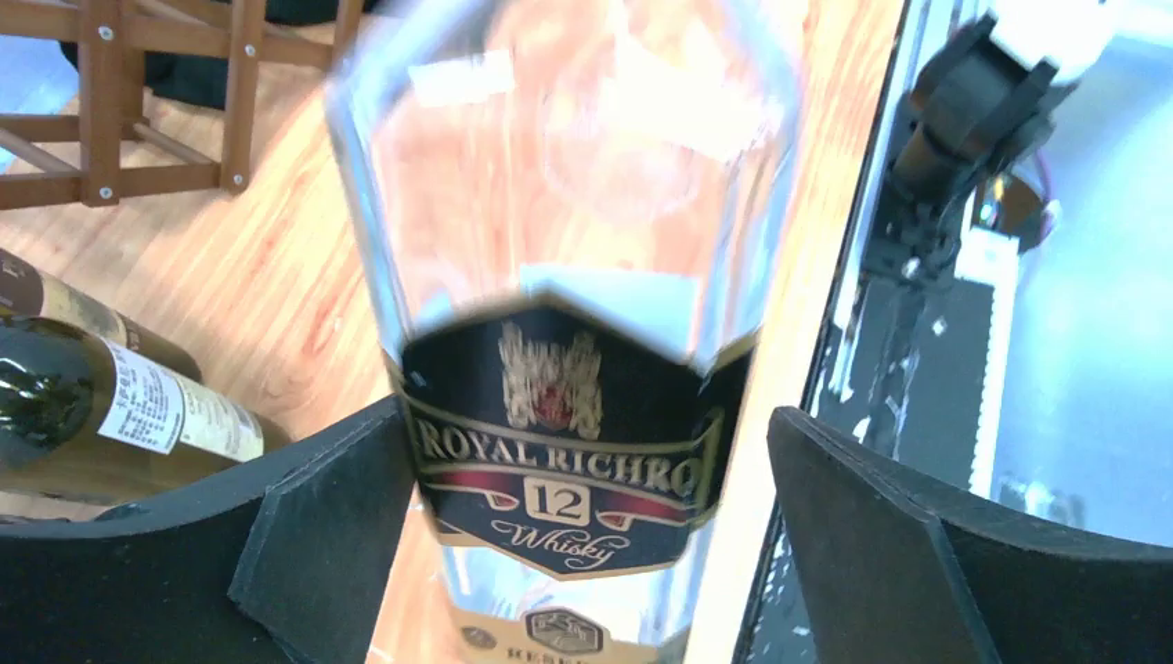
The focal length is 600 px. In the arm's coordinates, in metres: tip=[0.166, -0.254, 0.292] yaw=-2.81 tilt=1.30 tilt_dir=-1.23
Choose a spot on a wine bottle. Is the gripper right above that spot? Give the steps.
Wine bottle: at (119, 432)
Going straight down, the gripper lands at: (594, 412)
Error right in the image ≈ -0.219 m
Error up in the image ≈ 0.022 m, after correcting for the viewing angle (in raw pixels, the point is below the landing spot)
Image right, in the arm's axes = (cos(yaw), sin(yaw)) = (cos(-2.81), sin(-2.81)) = (-0.946, -0.326)
Image up, in the arm's axes = (-sin(yaw), cos(yaw)) = (0.326, -0.946)
Move = error right * image right + error up * image up = -0.219 * (-0.946, -0.326) + 0.022 * (0.326, -0.946) = (0.214, 0.051) m
Target = tip + move = (0.166, -0.254) + (0.214, 0.051) = (0.380, -0.203) m
Length of the move = sqrt(0.214^2 + 0.051^2) = 0.220 m
Lined up (within 0.02 m)? 0.220 >= 0.02, so no
